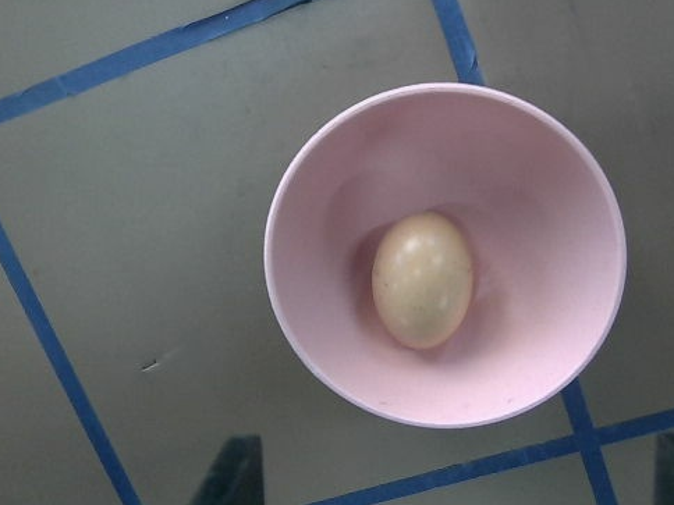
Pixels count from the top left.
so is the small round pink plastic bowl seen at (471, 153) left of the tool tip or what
No
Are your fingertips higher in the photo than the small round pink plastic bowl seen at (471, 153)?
No
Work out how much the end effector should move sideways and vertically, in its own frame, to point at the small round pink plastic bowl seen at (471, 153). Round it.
Right 2 cm, up 7 cm
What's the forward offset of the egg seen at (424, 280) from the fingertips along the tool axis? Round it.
Approximately 10 cm
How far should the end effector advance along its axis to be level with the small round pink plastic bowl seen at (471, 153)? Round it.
Approximately 12 cm
